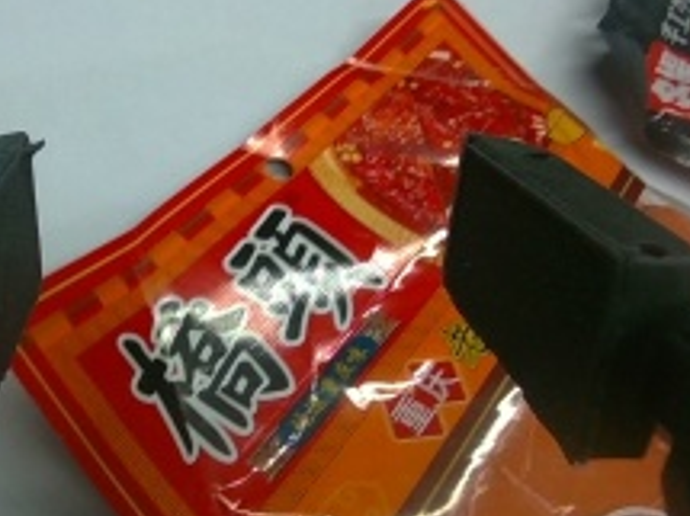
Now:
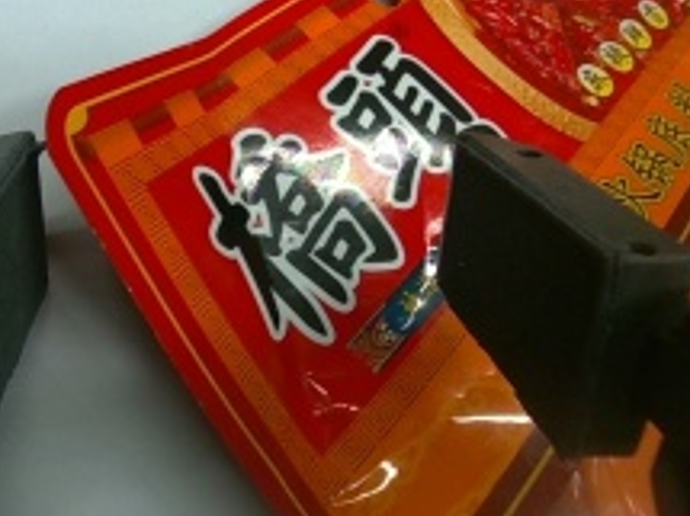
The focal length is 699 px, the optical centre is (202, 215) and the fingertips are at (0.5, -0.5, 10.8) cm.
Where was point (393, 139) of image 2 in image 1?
[284, 290]
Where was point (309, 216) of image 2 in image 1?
[216, 361]
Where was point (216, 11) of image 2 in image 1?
[141, 205]
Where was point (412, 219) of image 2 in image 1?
[301, 353]
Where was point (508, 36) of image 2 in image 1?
[385, 189]
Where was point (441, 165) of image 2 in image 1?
[326, 304]
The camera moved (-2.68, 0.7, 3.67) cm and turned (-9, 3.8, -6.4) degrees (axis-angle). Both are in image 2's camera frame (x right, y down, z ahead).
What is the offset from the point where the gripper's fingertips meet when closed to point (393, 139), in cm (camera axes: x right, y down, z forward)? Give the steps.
Match in image 1: (284, 290)
Lens distortion: small
Without the rotation = (284, 290) rotated by (9, -3.8, 6.4) degrees = (234, 186)
Shift in x = 234 - 393 = -159 px
Pixels from centre = 234 - 202 = 32 px
Depth = (focal length * move right - pixels from centre * move ahead) / shift = (699 * (-2.68) - 32 * 3.67) / (-159) = (-1873.32 - 117.44) / (-159) = -1990.76 / (-159) = 12.5 cm
Right of the camera = (x - centre x) * depth / focal length = (393 - 202) * 12.5 / 699 = 3.4 cm
Down from the camera = (y - centre y) * depth / focal length = (139 - 215) * 12.5 / 699 = -1.4 cm
From the fingertips = (right, down, depth) - fingertips = (3.4, -1.4, 12.5) - (0.5, -0.5, 10.8) = (2.9, -0.9, 1.7) cm
Between the fingers? no
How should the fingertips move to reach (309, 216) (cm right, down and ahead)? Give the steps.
Match in image 1: (216, 361)
Lens distortion: small
Without the rotation = (216, 361) rotated by (9, -3.8, 6.4) degrees = (160, 248)
Shift in x = 160 - 309 = -149 px
Pixels from centre = 160 - 202 = -42 px
Depth = (focal length * move right - pixels from centre * move ahead) / shift = (699 * (-2.68) - (-42) * 3.67) / (-149) = (-1873.32 - (-154.14)) / (-149) = -1719.18 / (-149) = 11.5 cm
Right of the camera = (x - centre x) * depth / focal length = (309 - 202) * 11.5 / 699 = 1.8 cm
Down from the camera = (y - centre y) * depth / focal length = (216 - 215) * 11.5 / 699 = 0.0 cm
From the fingertips = (right, down, depth) - fingertips = (1.8, 0.0, 11.5) - (0.5, -0.5, 10.8) = (1.3, 0.5, 0.7) cm
Between the fingers? maybe
